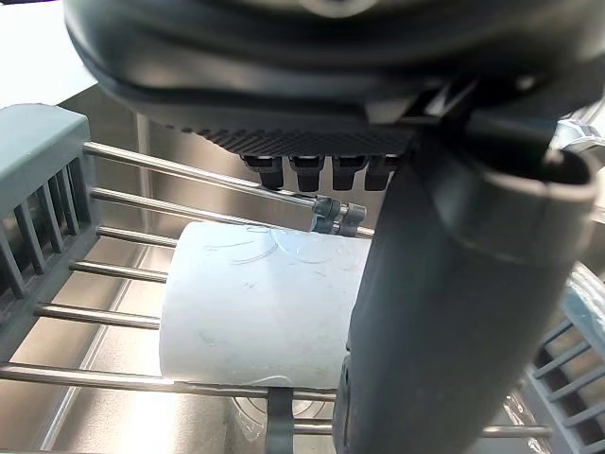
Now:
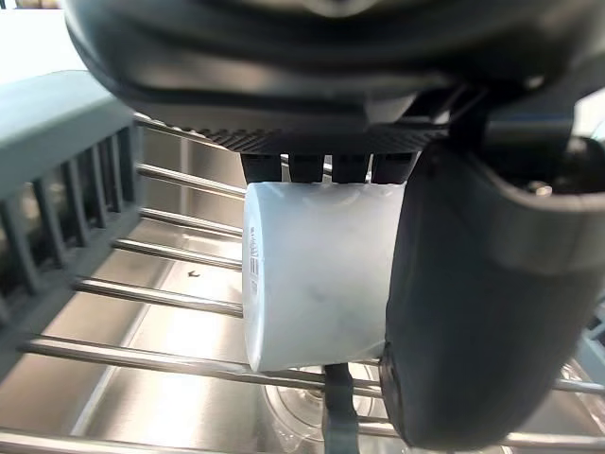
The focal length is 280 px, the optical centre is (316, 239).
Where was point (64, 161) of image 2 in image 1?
[18, 205]
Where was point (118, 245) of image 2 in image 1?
[76, 267]
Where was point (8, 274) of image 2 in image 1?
out of view
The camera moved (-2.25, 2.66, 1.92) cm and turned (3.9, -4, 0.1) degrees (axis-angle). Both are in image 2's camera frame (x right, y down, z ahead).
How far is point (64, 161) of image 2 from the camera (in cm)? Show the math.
Same point in image 1: (18, 205)
Lens distortion: too large to triangulate
Depth ≈ 11.9 cm
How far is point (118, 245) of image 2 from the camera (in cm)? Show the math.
Same point in image 1: (76, 267)
Lens distortion: small
Without the rotation = (76, 267) rotated by (-3.9, 4, -0.1) degrees = (106, 285)
Parallax in y = 285 - 245 = 40 px
Pixels from centre = 285 - 239 = 46 px
Depth = (focal length × move down - pixels from centre × move ahead) / parallax = (280 × 2.66 - 46 × 1.92) / 40 = (744.8 - 88.32) / 40 = 656.48 / 40 = 16.4 cm
